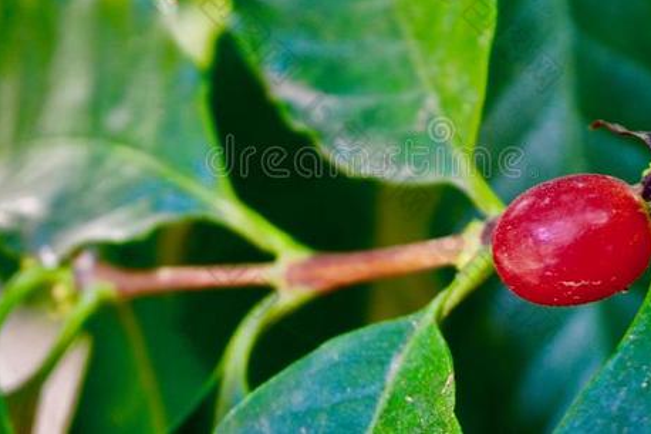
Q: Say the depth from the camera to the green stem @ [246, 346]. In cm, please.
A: 16.2cm.
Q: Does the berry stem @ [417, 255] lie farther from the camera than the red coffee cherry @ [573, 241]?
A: yes
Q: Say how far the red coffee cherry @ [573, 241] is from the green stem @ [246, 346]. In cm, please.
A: They're about 4.2cm apart.
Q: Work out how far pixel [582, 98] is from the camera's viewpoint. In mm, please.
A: 177mm or so.
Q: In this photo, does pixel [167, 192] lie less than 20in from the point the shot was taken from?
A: yes
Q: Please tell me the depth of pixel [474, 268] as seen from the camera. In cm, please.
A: The camera is 14.9cm from pixel [474, 268].
